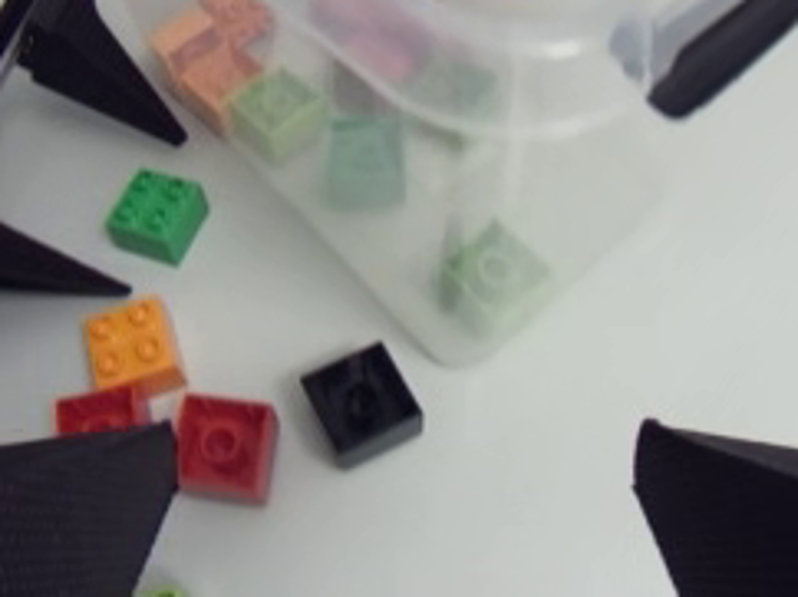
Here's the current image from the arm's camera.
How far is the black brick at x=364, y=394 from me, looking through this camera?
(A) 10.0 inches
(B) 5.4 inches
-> (A)
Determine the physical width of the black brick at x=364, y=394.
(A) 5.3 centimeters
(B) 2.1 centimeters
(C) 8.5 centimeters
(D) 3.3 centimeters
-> (D)
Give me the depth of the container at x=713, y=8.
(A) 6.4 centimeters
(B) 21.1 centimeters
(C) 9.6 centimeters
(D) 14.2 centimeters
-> (D)
